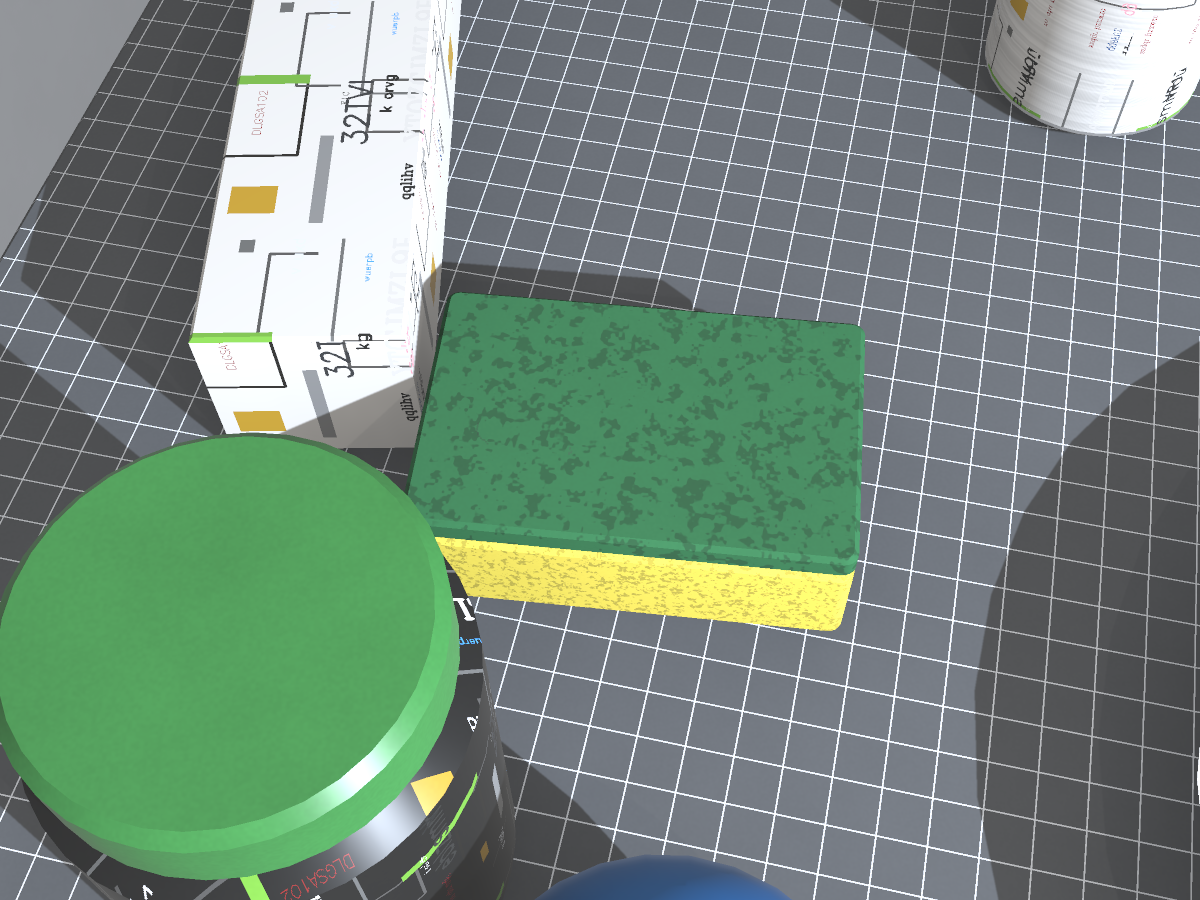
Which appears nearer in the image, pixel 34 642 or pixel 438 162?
pixel 34 642

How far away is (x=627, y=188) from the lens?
36.4cm

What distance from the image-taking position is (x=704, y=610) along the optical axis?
0.295 metres

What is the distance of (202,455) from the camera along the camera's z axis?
20.9cm

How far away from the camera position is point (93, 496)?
0.674 feet

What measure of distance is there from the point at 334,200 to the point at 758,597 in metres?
0.120

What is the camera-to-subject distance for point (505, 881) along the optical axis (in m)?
0.263

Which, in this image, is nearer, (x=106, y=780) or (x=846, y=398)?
(x=106, y=780)

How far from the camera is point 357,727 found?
0.186m

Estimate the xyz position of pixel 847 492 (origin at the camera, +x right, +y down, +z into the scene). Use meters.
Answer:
(0.047, 0.008, 0.280)

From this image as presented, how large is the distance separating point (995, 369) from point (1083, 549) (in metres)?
0.048

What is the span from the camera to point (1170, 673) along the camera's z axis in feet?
0.959

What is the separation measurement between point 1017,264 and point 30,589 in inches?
9.40

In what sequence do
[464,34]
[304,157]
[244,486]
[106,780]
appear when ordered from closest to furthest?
[106,780] < [244,486] < [304,157] < [464,34]

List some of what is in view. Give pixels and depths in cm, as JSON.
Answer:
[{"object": "jar", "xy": [254, 685], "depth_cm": 19.0}]

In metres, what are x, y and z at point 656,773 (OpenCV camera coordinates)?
(0.011, 0.062, 0.283)

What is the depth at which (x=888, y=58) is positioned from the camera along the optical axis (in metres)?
0.387

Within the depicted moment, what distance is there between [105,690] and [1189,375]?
24.5cm
